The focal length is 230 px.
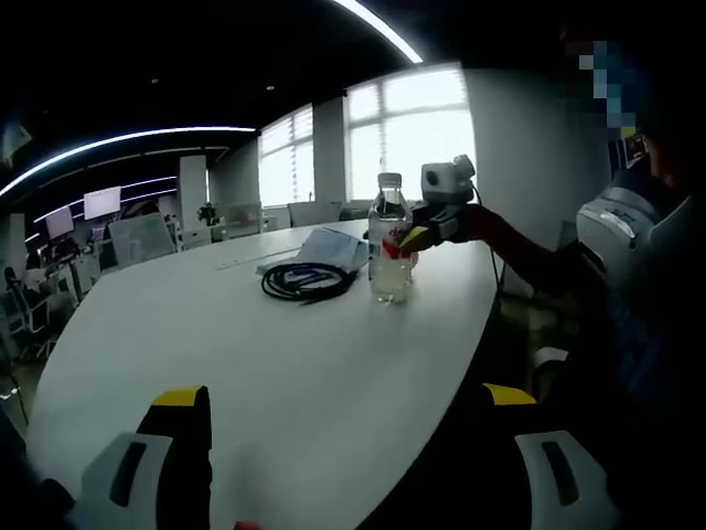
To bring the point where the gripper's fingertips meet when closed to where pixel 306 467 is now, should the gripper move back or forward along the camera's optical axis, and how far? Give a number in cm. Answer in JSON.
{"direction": "back", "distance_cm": 2.2}

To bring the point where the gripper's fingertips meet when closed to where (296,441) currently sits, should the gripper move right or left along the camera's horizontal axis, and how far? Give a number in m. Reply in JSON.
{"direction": "left", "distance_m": 0.033}

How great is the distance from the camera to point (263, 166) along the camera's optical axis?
487.5 cm

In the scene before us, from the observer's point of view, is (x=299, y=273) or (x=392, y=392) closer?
(x=392, y=392)

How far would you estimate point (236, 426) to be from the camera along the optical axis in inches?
4.94

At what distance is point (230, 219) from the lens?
3030mm

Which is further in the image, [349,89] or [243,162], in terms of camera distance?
[243,162]

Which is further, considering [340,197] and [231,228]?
[340,197]

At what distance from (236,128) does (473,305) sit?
18.826 feet

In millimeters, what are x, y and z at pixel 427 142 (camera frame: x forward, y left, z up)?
(2319, -909, 1582)

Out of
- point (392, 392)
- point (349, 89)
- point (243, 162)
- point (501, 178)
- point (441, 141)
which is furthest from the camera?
point (243, 162)

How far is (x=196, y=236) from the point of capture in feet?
9.28

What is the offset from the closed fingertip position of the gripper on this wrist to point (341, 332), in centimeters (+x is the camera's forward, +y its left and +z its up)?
(12.8, 0.8, -1.1)

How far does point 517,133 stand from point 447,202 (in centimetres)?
219.8

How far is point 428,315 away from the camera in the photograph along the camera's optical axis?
28.1 centimetres

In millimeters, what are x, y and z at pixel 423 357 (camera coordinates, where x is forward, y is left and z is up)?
(204, -68, -76)

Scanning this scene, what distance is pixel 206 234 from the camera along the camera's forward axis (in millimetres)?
2870

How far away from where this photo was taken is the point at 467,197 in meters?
0.32

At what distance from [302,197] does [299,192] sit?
0.439ft

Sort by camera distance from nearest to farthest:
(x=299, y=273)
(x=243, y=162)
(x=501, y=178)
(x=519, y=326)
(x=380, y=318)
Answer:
(x=380, y=318), (x=299, y=273), (x=519, y=326), (x=501, y=178), (x=243, y=162)

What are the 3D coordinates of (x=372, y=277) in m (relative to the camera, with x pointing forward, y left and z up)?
(0.333, -0.031, -0.001)

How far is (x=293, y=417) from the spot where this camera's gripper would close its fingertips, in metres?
0.07

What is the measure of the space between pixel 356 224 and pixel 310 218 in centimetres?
101.6

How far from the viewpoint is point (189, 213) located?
4.85m

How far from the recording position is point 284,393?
0.536 feet

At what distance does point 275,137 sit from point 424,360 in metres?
5.58

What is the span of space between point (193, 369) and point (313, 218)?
2138 mm
